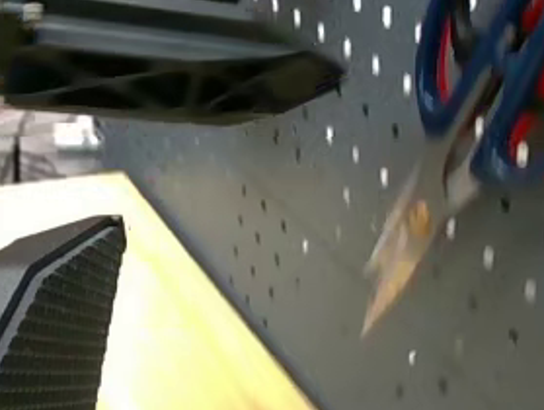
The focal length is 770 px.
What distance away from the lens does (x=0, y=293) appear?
0.253 feet

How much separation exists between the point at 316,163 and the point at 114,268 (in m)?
0.31

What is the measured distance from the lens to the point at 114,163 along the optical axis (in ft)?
2.31

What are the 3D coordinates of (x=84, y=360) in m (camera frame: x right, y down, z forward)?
(-0.022, 0.018, 0.091)

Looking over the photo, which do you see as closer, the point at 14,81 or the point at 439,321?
the point at 14,81

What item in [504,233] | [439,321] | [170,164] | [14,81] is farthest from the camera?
[170,164]

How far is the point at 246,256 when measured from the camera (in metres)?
0.50

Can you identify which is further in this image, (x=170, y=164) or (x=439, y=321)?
(x=170, y=164)

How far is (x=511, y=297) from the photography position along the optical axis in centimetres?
29.8

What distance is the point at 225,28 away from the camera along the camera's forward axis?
170 mm

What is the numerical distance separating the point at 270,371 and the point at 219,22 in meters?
0.33

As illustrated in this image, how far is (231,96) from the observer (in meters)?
0.18

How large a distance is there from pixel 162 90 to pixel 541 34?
4.75 inches

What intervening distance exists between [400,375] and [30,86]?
26.0cm

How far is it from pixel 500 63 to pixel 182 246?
1.242 ft

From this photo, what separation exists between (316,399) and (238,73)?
0.31 meters

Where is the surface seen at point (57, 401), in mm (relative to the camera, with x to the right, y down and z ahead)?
(-22, 20, 82)

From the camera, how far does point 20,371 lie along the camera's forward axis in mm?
73

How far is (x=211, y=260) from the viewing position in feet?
1.79

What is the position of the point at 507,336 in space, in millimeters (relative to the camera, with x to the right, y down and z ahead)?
(94, 52, 304)

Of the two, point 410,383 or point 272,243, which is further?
point 272,243

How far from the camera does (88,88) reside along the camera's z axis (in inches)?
6.60

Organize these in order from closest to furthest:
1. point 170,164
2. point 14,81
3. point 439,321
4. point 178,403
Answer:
point 14,81
point 439,321
point 178,403
point 170,164
